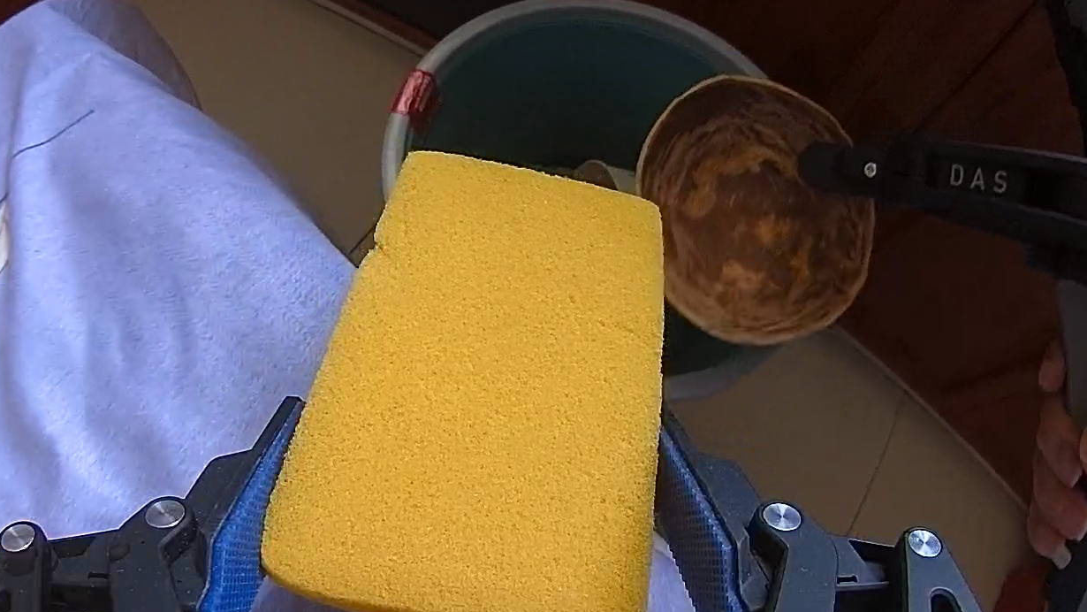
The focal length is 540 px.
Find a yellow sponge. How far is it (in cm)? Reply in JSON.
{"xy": [496, 395], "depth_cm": 10.6}
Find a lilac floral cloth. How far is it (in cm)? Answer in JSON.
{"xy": [72, 263], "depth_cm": 17.0}
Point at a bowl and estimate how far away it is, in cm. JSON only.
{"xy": [752, 227], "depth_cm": 20.0}
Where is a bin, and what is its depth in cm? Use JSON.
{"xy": [549, 77], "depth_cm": 33.4}
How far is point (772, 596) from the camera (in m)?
0.056
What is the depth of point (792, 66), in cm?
37.9
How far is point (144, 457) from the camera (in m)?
0.146
